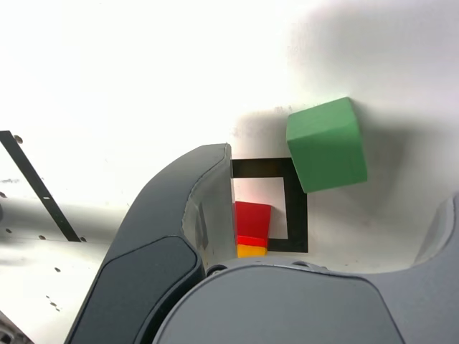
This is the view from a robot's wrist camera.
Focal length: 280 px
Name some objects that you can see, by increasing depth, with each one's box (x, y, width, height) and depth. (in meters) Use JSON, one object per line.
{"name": "green block", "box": [286, 97, 81, 96], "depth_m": 0.159}
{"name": "yellow block", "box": [237, 244, 30, 14], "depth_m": 0.223}
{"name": "red block", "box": [235, 201, 36, 47], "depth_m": 0.230}

